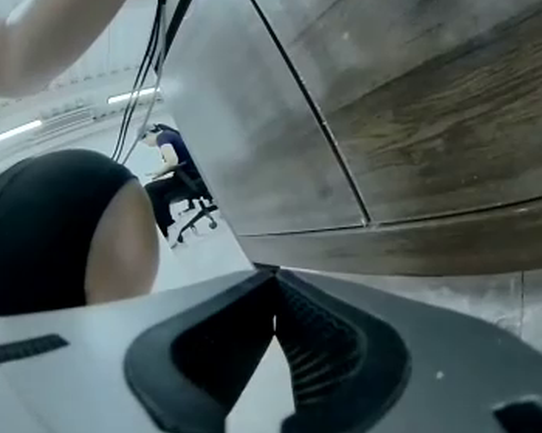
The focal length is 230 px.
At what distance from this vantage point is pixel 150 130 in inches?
77.88

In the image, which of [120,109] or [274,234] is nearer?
[274,234]

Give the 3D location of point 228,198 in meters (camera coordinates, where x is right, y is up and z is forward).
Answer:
(-0.097, 0.039, 0.532)

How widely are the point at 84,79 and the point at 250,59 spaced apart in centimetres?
443.6

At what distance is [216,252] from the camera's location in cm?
210.9

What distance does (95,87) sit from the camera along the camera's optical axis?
2.986 meters

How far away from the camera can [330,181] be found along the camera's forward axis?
1.008 ft

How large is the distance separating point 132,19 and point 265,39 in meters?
3.572

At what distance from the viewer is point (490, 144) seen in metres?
0.153

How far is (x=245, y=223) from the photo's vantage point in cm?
53.8

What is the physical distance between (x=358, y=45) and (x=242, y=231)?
46.4 centimetres

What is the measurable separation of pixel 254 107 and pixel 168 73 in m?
0.297

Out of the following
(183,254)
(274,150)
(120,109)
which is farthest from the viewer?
(120,109)

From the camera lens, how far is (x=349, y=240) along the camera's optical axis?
341mm

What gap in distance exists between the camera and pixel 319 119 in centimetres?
26.5

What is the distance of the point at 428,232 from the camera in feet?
0.804

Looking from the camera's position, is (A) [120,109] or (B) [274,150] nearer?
(B) [274,150]

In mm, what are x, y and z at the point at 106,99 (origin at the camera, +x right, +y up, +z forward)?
(-3133, 2009, 3493)

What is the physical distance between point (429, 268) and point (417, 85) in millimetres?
221

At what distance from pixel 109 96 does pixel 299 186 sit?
481.7 cm

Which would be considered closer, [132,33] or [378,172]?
[378,172]

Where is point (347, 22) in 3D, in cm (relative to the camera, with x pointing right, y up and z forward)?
(7.7, 18.9, 17.3)

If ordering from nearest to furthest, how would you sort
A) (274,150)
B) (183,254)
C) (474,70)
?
(474,70) → (274,150) → (183,254)
